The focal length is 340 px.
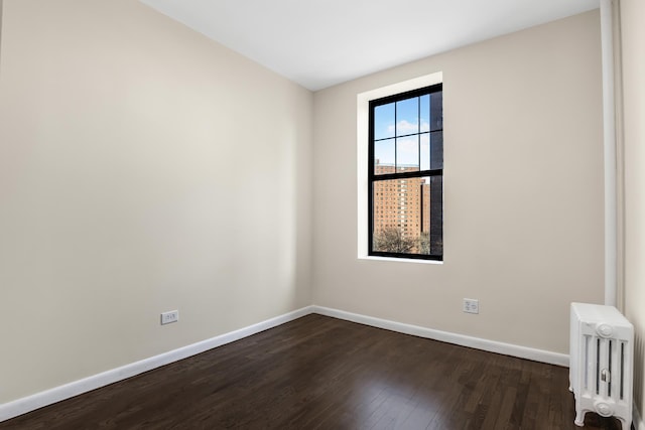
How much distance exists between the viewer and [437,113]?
3.58 meters

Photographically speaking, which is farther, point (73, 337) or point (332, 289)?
point (332, 289)

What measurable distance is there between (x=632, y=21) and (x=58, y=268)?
3.72 m

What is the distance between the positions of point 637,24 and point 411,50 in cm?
174

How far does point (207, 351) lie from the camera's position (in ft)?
9.73

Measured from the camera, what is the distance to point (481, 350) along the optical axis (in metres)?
2.98

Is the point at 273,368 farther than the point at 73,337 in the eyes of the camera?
Yes

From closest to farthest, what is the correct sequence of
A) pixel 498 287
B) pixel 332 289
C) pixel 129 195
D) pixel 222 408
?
1. pixel 222 408
2. pixel 129 195
3. pixel 498 287
4. pixel 332 289

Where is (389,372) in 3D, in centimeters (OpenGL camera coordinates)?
(51, -119, -257)

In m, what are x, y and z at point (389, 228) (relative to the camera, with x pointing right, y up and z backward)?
(0.78, -0.15, -3.95)

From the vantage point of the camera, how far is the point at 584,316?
1.91m

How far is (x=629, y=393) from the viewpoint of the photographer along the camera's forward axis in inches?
69.3

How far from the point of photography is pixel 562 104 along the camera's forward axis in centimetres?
269

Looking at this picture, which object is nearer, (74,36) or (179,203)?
(74,36)

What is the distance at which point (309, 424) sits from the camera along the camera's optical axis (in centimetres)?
190

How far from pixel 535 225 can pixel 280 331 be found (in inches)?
101

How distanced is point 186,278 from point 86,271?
2.49 ft

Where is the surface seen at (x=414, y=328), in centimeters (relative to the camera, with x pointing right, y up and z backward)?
(92, -114, -339)

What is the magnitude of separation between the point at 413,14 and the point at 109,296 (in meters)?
3.10

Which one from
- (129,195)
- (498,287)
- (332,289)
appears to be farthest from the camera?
(332,289)

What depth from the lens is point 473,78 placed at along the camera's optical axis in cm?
311

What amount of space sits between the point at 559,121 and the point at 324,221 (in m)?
2.51

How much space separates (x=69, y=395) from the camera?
7.09ft
